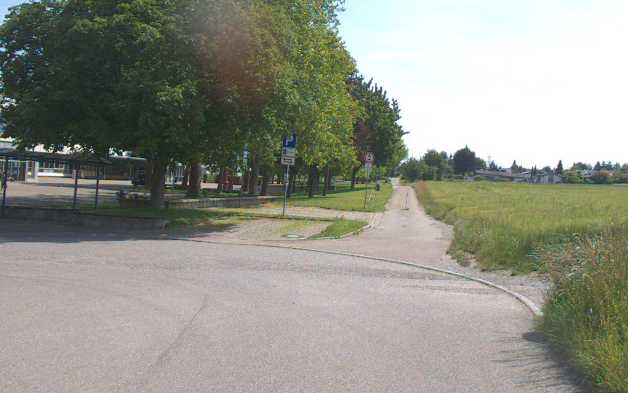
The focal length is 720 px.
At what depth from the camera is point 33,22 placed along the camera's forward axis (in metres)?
25.7

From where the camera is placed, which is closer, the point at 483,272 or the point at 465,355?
the point at 465,355

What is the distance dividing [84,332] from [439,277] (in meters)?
7.27

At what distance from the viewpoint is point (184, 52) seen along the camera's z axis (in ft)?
77.8

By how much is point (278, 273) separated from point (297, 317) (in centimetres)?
495

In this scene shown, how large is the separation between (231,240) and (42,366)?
16365 millimetres

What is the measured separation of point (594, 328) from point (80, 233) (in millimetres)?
20614

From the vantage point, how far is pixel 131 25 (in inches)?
938

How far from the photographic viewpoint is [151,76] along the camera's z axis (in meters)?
24.0

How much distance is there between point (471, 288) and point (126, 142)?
15.9 meters

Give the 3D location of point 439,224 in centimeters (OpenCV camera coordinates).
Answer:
(584, 125, 3328)

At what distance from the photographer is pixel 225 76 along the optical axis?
1000 inches

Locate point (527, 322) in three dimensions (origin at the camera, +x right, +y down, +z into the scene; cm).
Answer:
(260, 146, 869)

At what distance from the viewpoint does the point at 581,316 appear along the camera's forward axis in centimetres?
674

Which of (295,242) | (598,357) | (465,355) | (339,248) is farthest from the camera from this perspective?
(295,242)

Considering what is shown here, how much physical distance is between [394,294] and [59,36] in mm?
21255

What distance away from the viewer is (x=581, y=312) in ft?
22.1

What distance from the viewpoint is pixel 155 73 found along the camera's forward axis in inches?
928

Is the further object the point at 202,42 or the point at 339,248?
the point at 202,42

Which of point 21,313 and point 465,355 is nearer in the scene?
point 465,355

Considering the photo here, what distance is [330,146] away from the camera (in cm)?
5018

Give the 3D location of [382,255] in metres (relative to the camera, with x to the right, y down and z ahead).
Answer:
(1.71, 1.41, 18.00)

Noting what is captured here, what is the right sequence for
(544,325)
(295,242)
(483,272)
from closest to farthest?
(544,325)
(483,272)
(295,242)
